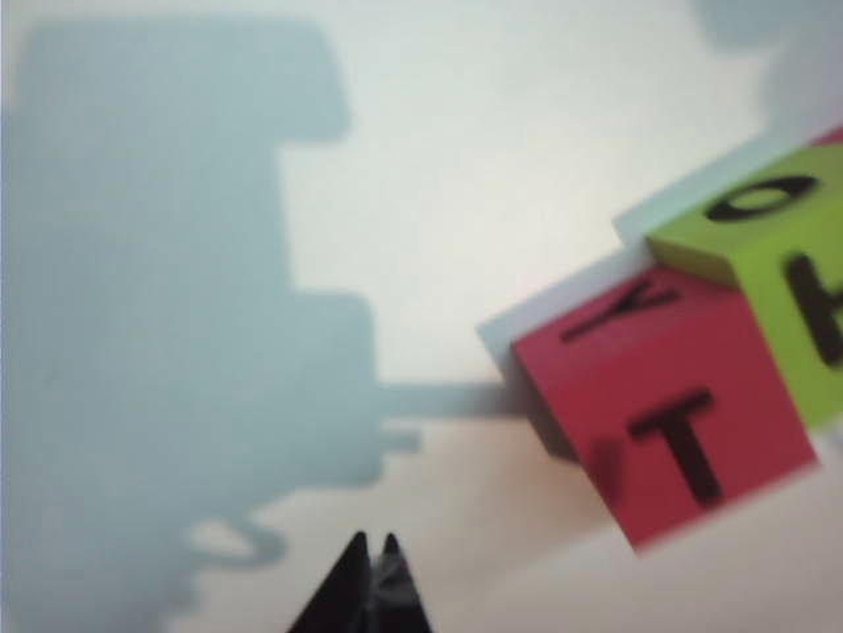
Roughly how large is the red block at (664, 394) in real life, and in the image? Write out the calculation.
Actual size ≈ 6.3 cm
Edges: (612, 289), (720, 505)
Size in the image = √((720 − 612)² + (505 − 289)²) = 241 px
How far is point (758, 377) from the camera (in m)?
0.140
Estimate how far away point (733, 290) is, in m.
0.137
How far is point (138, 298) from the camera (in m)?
0.176
